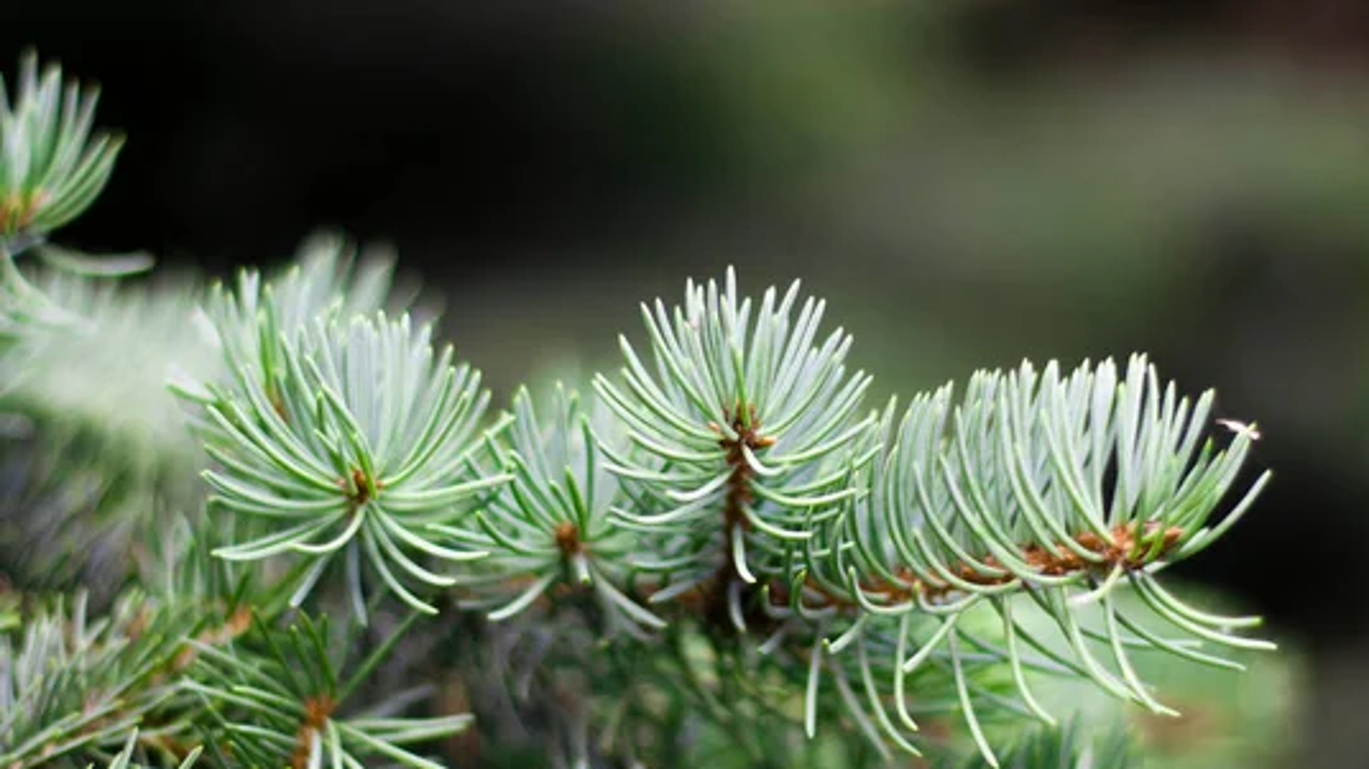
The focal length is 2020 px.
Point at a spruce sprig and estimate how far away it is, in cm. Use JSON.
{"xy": [351, 453], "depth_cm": 28.5}
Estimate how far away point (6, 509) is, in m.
0.354
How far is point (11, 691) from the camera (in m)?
0.301
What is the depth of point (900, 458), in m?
0.293
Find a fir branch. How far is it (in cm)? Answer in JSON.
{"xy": [731, 443], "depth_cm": 28.4}
